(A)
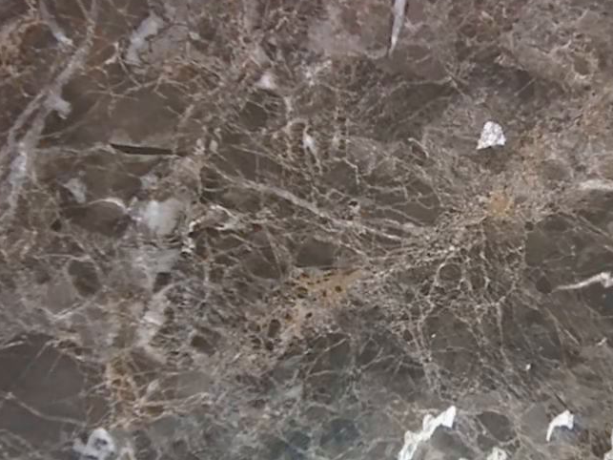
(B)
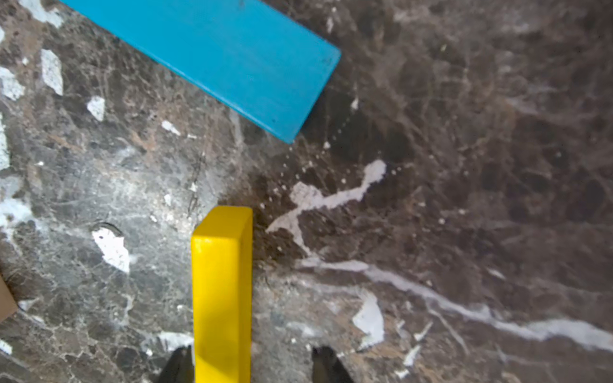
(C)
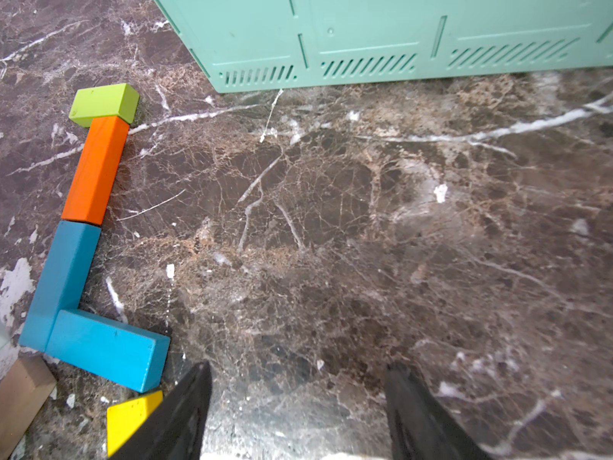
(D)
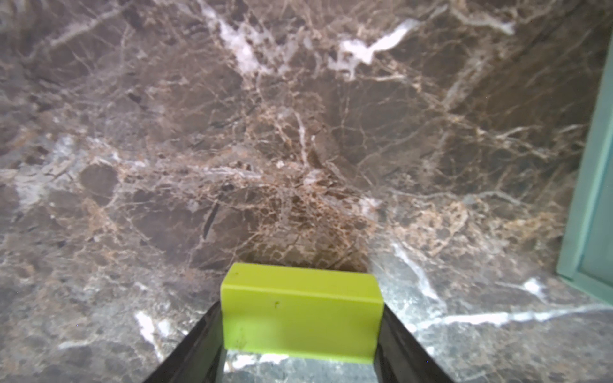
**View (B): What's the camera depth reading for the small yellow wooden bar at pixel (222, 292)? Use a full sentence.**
Seen from the camera, the small yellow wooden bar at pixel (222, 292) lies at a depth of 9.5 cm.

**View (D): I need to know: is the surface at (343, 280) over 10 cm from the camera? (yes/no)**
no

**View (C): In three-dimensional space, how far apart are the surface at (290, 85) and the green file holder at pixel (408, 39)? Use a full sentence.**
The estimated distance from the green file holder at pixel (408, 39) to the surface at (290, 85) is 8.4 cm.

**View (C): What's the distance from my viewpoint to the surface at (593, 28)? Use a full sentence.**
The camera is separated from the surface at (593, 28) by 13.8 cm.

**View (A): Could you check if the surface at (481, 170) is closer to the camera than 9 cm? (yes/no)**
no

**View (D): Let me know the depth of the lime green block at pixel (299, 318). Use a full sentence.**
The lime green block at pixel (299, 318) has a depth from the camera of 8.1 cm.

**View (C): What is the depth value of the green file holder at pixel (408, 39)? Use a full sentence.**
The green file holder at pixel (408, 39) appears at a camera distance of 15.4 cm.

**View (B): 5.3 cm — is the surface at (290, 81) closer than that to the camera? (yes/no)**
no

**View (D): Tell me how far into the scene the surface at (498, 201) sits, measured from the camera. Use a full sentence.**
The surface at (498, 201) appears at a camera distance of 8.6 cm.

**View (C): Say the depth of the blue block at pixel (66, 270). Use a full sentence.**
Seen from the camera, the blue block at pixel (66, 270) lies at a depth of 18.7 cm.

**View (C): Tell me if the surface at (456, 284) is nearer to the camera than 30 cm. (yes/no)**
yes

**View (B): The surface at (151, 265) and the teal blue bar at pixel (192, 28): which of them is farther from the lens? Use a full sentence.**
From the camera's viewpoint, the farther of the surface at (151, 265) and the teal blue bar at pixel (192, 28) is the surface at (151, 265).

